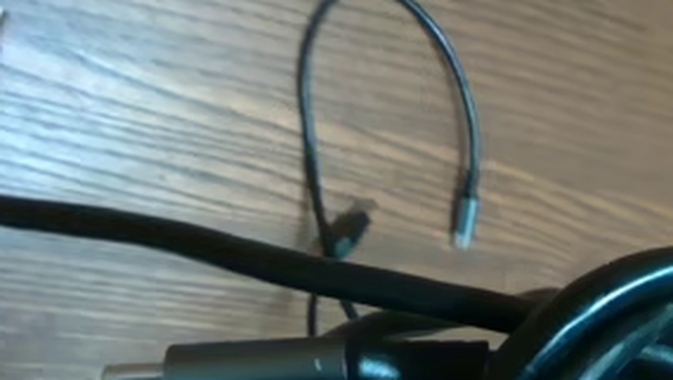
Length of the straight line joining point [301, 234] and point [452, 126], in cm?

10.9 centimetres

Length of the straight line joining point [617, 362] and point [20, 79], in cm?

29.8 centimetres

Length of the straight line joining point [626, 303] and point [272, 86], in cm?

31.0 centimetres

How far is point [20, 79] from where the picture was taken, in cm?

32.5 centimetres

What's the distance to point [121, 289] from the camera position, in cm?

34.2 centimetres

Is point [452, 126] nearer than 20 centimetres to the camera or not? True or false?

False

